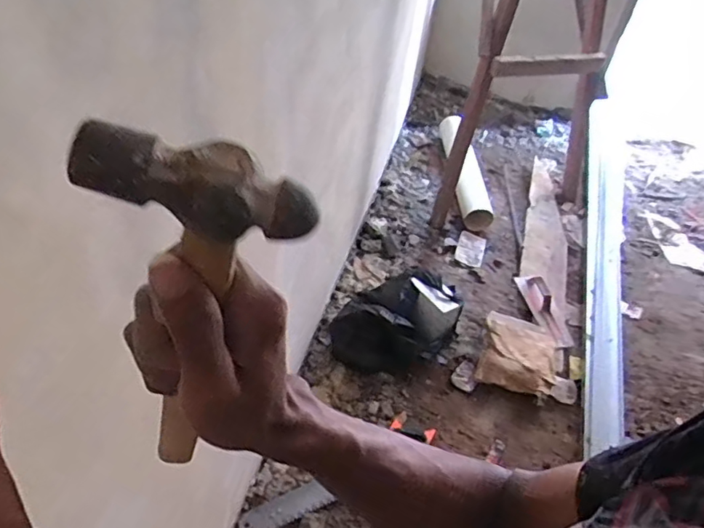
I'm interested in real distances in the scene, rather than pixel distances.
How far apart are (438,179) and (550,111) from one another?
637 millimetres

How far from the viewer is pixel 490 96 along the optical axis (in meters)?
2.455

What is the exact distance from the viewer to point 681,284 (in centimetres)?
197.1

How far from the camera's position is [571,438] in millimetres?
1579

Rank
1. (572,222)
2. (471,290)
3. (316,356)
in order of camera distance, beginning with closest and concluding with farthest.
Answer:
(316,356) → (471,290) → (572,222)

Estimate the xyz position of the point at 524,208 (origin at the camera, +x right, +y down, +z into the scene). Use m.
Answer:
(0.676, -0.218, 2.228)

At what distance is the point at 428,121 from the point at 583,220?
769 millimetres

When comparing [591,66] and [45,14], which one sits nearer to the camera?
[45,14]

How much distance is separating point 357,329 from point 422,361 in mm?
212

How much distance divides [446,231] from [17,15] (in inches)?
71.35

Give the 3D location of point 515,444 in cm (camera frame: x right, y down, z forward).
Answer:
(45.1, 49.7, 156.8)

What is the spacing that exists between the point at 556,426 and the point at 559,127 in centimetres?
134.6

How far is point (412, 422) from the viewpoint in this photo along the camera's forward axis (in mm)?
1602

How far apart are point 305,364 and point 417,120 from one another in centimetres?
125.5

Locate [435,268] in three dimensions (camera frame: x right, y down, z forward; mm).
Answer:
(295, 17, 2010)

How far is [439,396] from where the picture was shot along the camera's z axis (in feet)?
5.361

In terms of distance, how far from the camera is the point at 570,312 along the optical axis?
71.75 inches

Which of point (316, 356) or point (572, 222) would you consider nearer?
point (316, 356)

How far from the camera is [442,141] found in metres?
2.397

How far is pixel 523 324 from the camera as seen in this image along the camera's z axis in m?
1.752

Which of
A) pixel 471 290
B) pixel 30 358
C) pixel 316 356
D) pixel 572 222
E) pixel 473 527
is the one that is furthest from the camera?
pixel 572 222

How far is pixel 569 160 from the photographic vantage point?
2.222 meters
